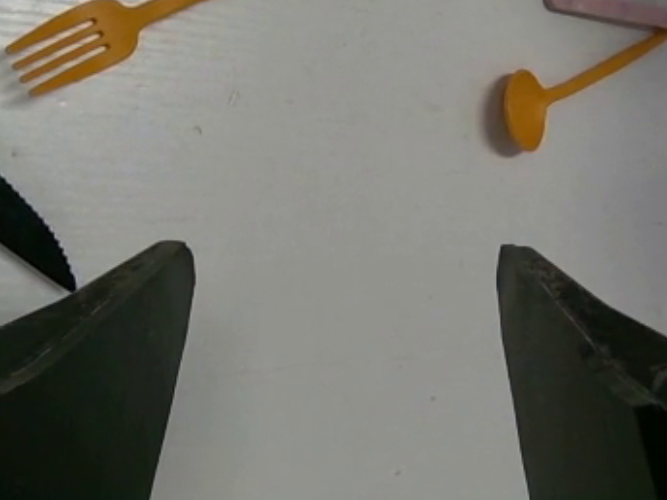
The scene depth at the spot at pixel [619, 264] is 447 millimetres.
Measured in 3D, the distance from the spot at pixel [30, 144] to the spot at pixel [483, 239] is 218 millimetres.
Comparing how far the spot at pixel [39, 192] and the spot at pixel [408, 70] are from the camera, the nearer is the spot at pixel [39, 192].
Between the spot at pixel [12, 311] and the spot at pixel [483, 239], the greater distance from the camera belongs to the spot at pixel [483, 239].
The picture puts the spot at pixel [30, 144] at a depth of 257 millimetres.
The spot at pixel [90, 78] appears at a camera distance of 264 millimetres.
From the spot at pixel [90, 78] to the spot at pixel [619, 264] it is 321 millimetres.
